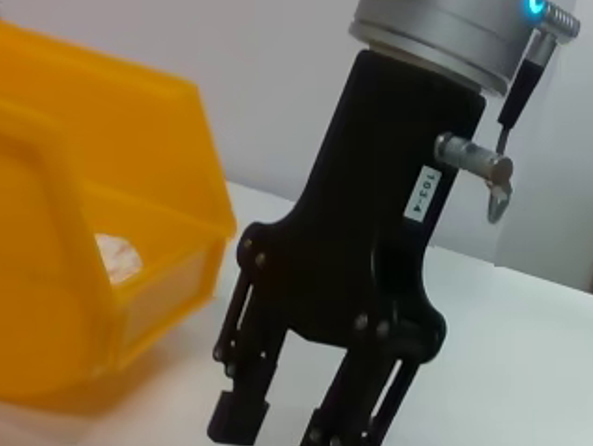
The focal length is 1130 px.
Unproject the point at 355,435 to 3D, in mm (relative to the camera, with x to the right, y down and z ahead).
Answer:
(18, 67, 353)

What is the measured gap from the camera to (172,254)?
0.477 meters

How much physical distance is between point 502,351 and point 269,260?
31.4cm

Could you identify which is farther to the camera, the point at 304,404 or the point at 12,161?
the point at 304,404

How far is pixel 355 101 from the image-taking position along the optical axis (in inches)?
13.28

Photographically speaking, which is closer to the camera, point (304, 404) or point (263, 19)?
point (304, 404)

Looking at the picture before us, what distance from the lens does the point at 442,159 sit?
334 millimetres

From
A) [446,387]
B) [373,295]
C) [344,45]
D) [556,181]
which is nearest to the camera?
[373,295]

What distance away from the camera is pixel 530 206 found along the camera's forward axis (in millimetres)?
2847

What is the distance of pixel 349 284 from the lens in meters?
0.340

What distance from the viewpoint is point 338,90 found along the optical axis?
840 mm

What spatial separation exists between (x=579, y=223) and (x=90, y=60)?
2.436 meters

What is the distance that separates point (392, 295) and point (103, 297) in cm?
12.4

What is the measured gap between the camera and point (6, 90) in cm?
54.2

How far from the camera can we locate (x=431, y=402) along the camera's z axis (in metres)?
0.547

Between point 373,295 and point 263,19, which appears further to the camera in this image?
point 263,19

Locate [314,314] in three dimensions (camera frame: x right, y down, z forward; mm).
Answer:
(5, 28, 346)

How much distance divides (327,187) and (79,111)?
0.739ft

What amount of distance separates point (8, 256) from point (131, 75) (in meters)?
0.137

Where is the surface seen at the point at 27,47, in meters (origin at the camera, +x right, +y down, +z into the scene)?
(-0.122, -0.079, 0.536)

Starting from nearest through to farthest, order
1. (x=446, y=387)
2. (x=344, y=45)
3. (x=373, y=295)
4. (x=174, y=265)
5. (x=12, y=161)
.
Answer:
(x=373, y=295), (x=12, y=161), (x=174, y=265), (x=446, y=387), (x=344, y=45)

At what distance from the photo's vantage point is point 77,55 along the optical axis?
0.534m

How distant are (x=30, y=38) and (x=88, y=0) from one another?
328 millimetres
